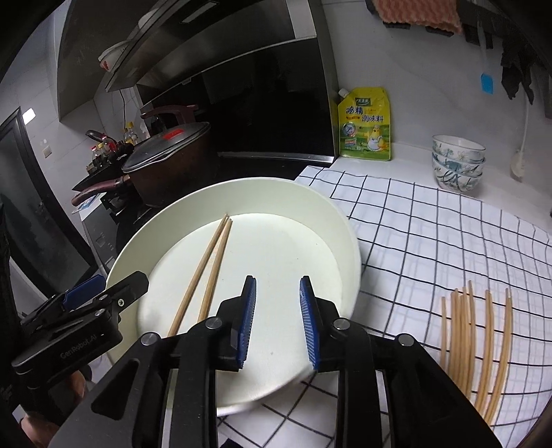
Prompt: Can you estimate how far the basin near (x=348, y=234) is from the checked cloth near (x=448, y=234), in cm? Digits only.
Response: 20.1

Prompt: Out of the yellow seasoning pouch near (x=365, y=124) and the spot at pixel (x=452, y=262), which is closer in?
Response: spot at pixel (x=452, y=262)

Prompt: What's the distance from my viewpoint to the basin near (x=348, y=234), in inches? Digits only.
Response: 7.1

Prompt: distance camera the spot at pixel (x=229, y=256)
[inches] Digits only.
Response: 10.6

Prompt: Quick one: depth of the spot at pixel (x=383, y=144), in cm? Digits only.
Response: 41.0

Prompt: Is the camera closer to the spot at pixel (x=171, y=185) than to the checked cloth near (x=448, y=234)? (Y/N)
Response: N.

